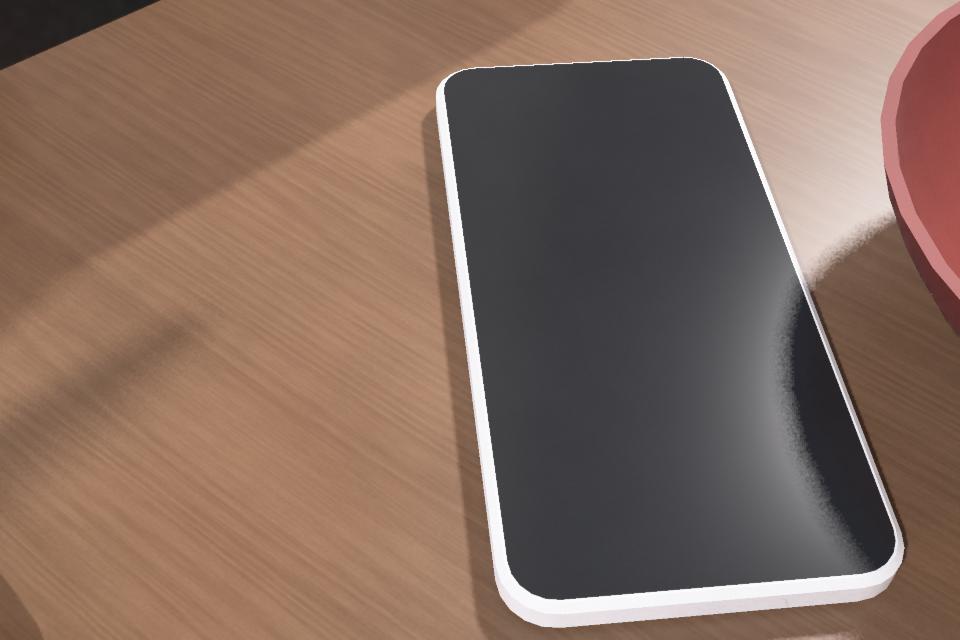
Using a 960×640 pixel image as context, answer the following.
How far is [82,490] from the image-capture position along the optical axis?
0.790ft

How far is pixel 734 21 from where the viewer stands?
1.143ft

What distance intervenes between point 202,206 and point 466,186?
64 mm

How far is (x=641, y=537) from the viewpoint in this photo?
226 mm

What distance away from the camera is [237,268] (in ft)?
0.923

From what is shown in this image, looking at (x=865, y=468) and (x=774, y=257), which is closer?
(x=865, y=468)

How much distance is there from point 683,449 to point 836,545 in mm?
33

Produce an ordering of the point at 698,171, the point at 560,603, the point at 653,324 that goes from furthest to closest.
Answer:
the point at 698,171
the point at 653,324
the point at 560,603

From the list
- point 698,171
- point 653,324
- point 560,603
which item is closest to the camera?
point 560,603

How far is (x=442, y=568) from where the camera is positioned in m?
0.231

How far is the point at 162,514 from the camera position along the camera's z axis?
23.7cm

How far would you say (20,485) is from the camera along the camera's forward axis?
9.50 inches

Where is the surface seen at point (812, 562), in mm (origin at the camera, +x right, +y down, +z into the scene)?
(60, 44, 223)

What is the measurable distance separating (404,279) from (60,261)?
3.12 inches

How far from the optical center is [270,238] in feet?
0.945

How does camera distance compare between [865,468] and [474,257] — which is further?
[474,257]

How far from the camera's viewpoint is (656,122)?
1.002ft

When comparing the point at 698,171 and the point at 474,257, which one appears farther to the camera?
the point at 698,171

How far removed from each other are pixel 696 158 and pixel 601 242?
0.038 meters

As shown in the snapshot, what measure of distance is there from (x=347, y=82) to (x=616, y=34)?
7.7 cm

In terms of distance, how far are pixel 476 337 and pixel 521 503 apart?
4.2cm

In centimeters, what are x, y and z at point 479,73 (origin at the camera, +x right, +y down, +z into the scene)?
(0.0, -6.4, 31.7)

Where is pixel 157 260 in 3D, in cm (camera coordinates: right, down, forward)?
(-7.4, -1.4, 28.3)
